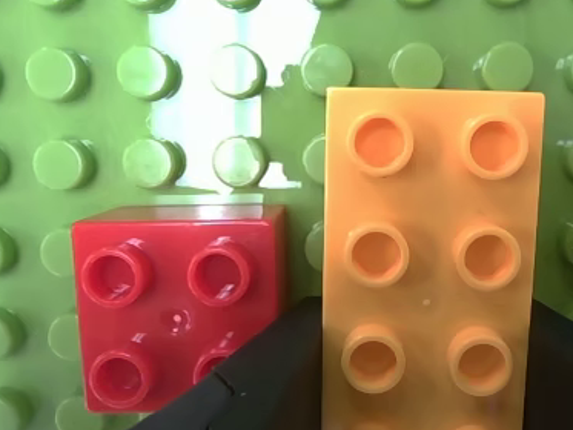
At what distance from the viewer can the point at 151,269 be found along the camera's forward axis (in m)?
0.10

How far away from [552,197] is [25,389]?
110 millimetres

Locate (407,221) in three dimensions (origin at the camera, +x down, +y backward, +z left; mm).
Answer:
(1, -90, -18)

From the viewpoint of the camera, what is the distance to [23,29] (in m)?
0.12

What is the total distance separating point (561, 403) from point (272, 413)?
0.131ft

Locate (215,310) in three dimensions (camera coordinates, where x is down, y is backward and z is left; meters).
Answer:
(0.016, -0.101, 0.011)

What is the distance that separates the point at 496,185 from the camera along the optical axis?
0.09 m

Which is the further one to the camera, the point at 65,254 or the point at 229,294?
the point at 65,254

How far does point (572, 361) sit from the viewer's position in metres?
0.07

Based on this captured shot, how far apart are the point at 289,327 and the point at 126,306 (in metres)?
0.03

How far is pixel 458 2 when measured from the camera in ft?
0.35

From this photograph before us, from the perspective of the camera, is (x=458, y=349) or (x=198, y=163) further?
(x=198, y=163)

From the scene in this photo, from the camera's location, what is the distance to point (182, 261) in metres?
0.10

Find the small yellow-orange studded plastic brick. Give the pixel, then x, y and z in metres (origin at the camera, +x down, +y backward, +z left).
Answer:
(430, 287), at (0.011, -0.092, -0.022)

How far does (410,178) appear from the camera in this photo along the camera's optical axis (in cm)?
8.9

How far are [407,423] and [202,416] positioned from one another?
4.5cm

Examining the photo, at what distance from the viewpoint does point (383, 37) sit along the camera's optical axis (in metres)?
0.11
